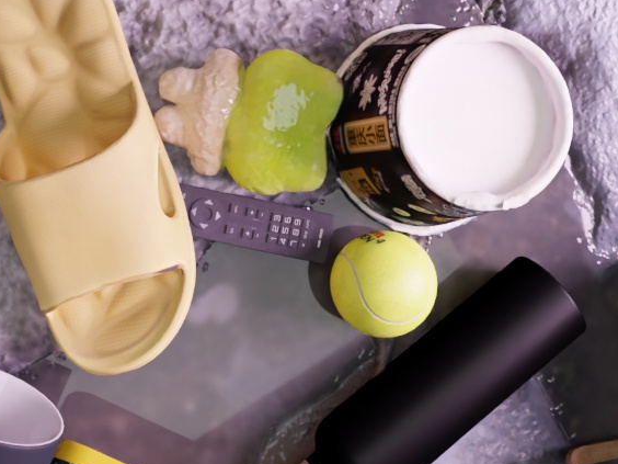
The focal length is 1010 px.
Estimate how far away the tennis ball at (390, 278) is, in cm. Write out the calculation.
Endpoints: (329, 284), (438, 284)
Actual size ≈ 6.8 cm
Apparent size = 438 - 329 = 109 px
Depth = focal length * actual size / apparent size = 1010 * 6.8 / 109 = 63.0 cm
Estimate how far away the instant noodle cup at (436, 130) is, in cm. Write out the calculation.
Endpoints: (328, 132), (573, 132)
Actual size ≈ 14.8 cm
Apparent size = 573 - 328 = 245 px
Depth = focal length * actual size / apparent size = 1010 * 14.8 / 245 = 61.0 cm
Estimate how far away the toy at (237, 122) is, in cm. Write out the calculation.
Endpoints: (154, 114), (336, 114)
Actual size ≈ 11.3 cm
Apparent size = 336 - 154 = 182 px
Depth = focal length * actual size / apparent size = 1010 * 11.3 / 182 = 62.7 cm
